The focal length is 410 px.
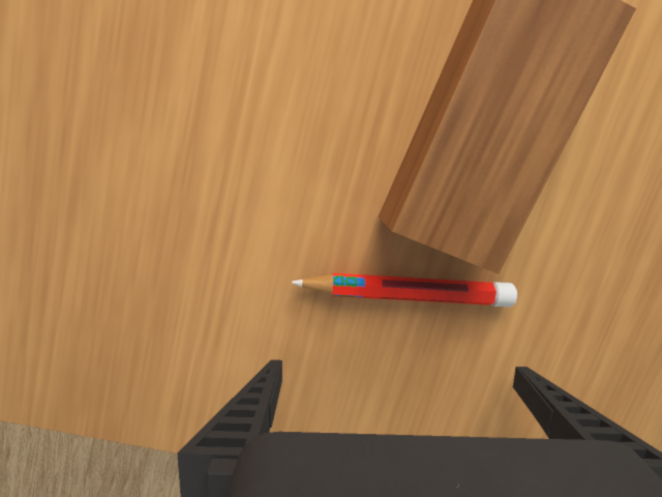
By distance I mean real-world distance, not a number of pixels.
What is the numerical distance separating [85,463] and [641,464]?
1343 millimetres

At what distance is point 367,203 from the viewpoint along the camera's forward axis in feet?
0.559

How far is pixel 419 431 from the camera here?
0.198 m

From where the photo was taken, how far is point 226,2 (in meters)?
0.150

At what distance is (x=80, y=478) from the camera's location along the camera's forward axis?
111.1 cm

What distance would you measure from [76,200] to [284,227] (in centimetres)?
8.4

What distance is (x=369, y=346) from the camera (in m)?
0.186

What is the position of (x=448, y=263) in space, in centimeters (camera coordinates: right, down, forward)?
(5.1, 0.6, 17.8)

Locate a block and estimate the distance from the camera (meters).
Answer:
(500,122), 0.135 meters

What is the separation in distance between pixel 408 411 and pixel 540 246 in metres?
0.096

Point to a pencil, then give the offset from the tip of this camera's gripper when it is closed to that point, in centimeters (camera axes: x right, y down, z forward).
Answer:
[413,289], offset (0.5, -3.7, -0.9)

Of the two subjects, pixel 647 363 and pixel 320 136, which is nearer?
pixel 320 136

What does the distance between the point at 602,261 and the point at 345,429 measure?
0.138 metres

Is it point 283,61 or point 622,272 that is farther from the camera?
point 622,272

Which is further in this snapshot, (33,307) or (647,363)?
(647,363)

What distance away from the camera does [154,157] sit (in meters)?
0.162

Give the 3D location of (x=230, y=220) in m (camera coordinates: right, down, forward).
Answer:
(-0.041, -0.012, 0.169)

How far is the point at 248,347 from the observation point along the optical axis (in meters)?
0.183

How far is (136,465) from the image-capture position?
1.109 m
